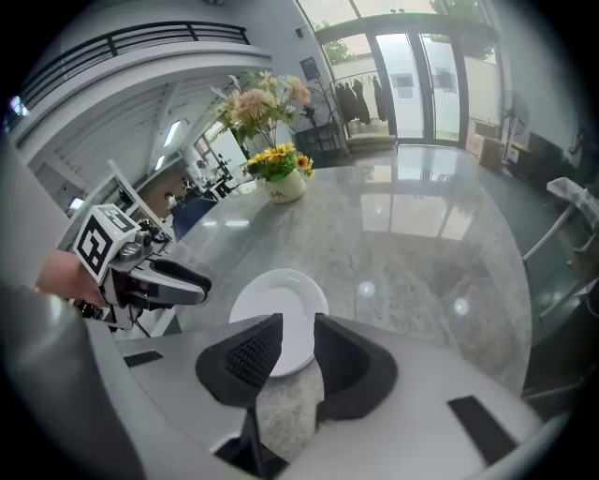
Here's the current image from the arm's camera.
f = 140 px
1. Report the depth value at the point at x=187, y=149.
3.961 m
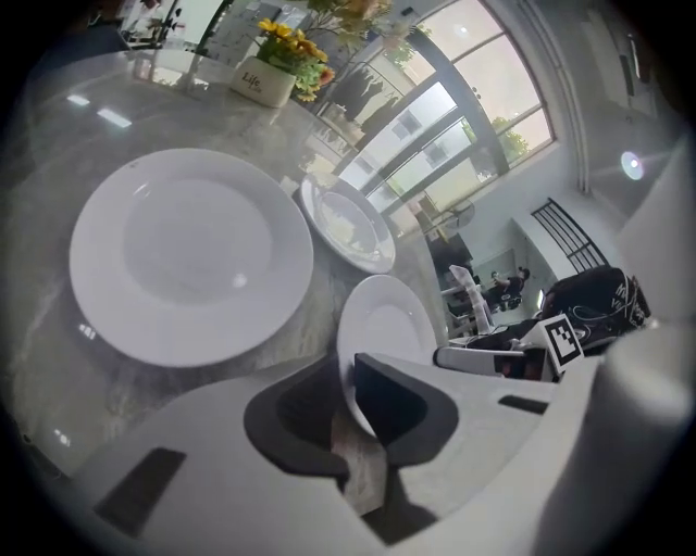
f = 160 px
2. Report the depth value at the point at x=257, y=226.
0.110 m
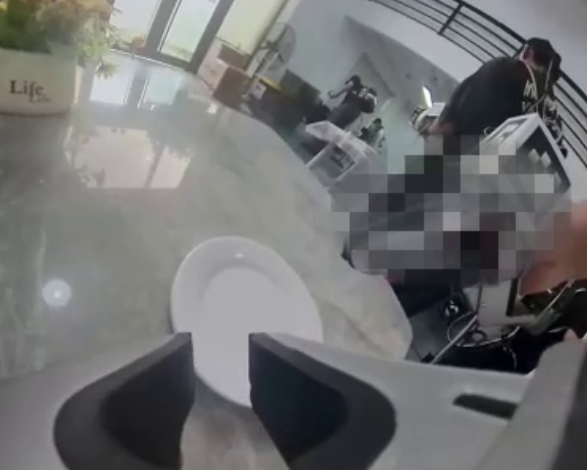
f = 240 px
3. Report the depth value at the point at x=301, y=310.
0.258 m
